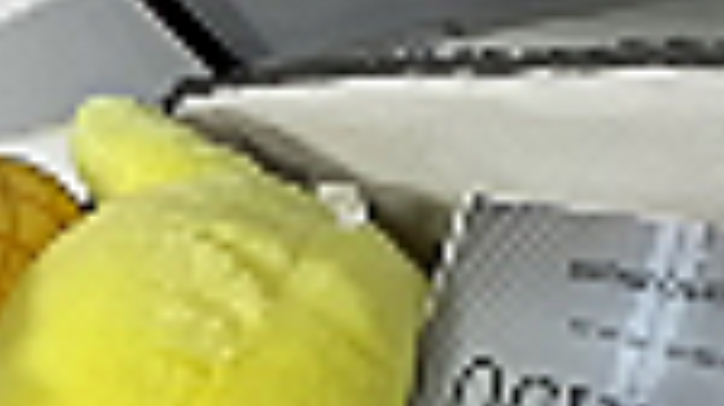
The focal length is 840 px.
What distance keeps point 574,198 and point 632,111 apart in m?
0.05

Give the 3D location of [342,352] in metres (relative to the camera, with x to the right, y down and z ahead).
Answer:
(-0.006, 0.050, 0.277)

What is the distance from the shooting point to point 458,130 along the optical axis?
295mm

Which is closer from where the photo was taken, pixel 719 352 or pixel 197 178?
pixel 719 352

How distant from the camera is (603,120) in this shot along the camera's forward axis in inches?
9.56

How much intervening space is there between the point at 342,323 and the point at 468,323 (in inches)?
1.73

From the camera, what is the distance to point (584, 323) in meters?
0.25

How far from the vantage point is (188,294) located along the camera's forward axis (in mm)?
270

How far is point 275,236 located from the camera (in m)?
0.29

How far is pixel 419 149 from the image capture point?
316 mm

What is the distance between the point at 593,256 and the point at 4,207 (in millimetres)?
213

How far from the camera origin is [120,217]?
292 millimetres

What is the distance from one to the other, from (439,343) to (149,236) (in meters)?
0.10

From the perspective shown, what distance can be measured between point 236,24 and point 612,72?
22.53 inches

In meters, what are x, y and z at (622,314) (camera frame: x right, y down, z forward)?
(0.078, 0.033, 0.245)

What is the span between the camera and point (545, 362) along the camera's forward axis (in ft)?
0.85

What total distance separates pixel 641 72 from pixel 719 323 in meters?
0.07

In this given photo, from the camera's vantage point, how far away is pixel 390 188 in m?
0.34

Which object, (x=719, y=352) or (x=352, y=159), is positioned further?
(x=352, y=159)

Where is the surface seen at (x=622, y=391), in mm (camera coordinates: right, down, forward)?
(75, 54, 234)
